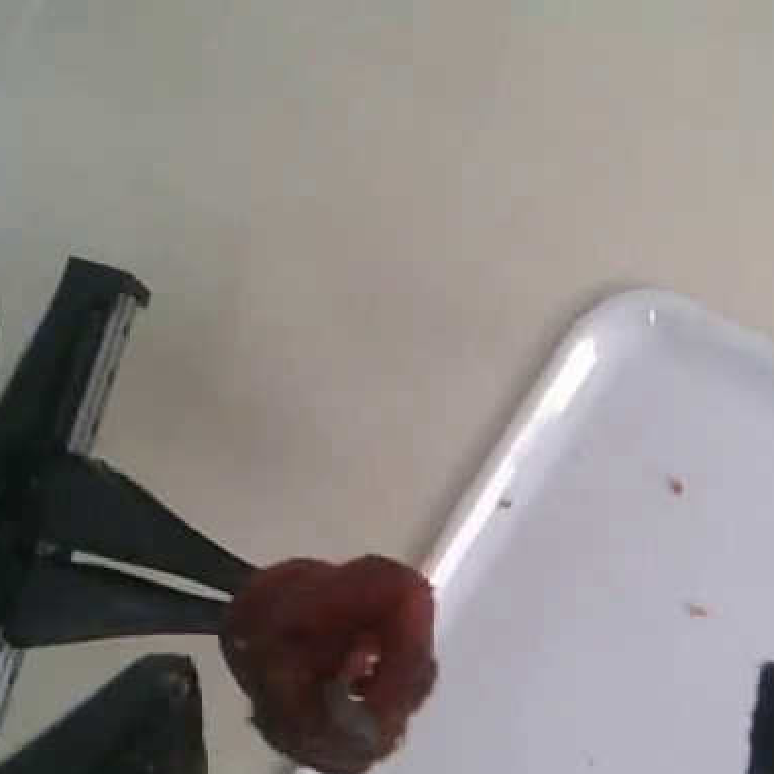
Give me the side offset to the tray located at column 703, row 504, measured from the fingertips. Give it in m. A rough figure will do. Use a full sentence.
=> In the left-right direction, the tray located at column 703, row 504 is displaced from the claw by 0.07 m to the right.
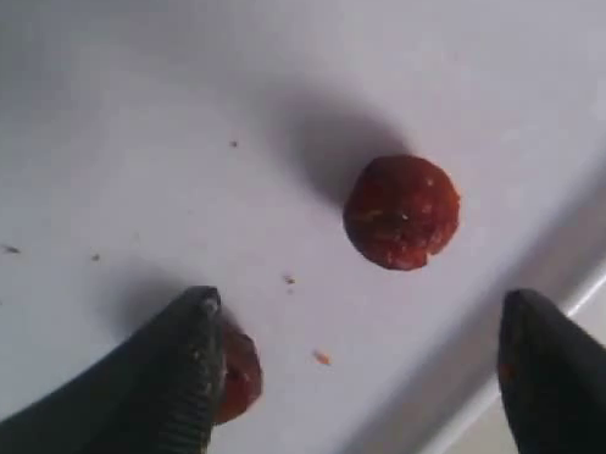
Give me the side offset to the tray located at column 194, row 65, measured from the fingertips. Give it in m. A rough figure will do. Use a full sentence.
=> In the left-right direction, the tray located at column 194, row 65 is displaced from the claw by 0.04 m to the left.
